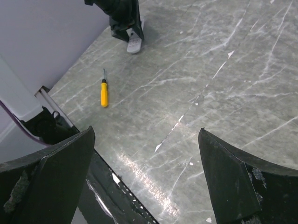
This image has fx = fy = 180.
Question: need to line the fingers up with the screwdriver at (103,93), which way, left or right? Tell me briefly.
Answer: The screwdriver at (103,93) is positioned to the gripper's left.

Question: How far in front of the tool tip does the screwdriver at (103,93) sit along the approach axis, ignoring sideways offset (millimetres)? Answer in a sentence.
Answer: Projected onto the approach axis, the distance from the fingertips to the screwdriver at (103,93) comes to 316 mm.

